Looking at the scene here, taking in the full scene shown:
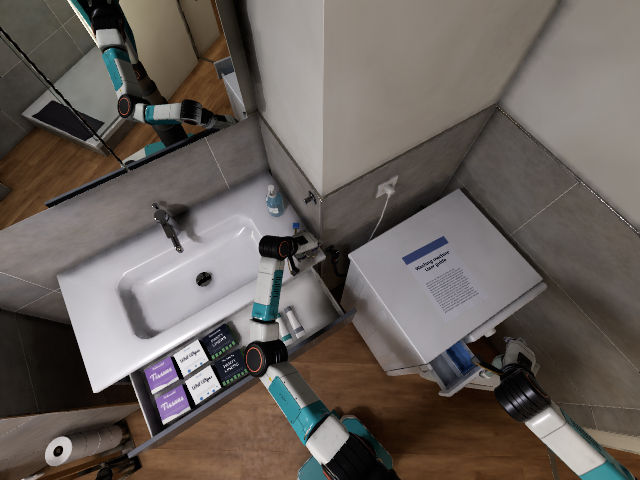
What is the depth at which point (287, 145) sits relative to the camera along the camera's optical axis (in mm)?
1054

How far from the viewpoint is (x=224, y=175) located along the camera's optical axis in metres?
1.320

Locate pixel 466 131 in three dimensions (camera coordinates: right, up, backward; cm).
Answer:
(53.8, 39.8, -120.5)

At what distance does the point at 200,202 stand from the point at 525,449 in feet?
6.936

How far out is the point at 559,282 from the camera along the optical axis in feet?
4.301

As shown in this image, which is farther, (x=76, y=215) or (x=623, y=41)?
(x=76, y=215)

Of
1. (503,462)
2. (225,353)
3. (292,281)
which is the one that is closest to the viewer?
(225,353)

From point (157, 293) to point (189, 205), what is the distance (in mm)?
376

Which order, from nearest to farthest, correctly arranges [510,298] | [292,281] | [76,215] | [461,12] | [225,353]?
1. [461,12]
2. [76,215]
3. [510,298]
4. [225,353]
5. [292,281]

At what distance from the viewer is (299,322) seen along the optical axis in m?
1.434

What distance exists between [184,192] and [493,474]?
2085mm

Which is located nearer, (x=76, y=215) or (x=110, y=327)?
(x=76, y=215)

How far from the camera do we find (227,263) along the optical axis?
136.9cm

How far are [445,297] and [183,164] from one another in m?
1.089

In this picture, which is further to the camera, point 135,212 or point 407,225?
point 407,225

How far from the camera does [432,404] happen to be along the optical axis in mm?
1873

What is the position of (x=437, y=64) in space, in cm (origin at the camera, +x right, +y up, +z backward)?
(28.0, 41.8, -78.1)

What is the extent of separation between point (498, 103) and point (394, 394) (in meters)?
1.571

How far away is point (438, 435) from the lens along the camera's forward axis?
181.2 cm

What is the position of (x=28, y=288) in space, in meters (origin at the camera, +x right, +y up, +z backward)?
(-1.090, -0.181, -1.227)

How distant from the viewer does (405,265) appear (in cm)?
132.4

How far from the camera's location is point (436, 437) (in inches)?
71.19

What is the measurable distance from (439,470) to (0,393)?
1943mm
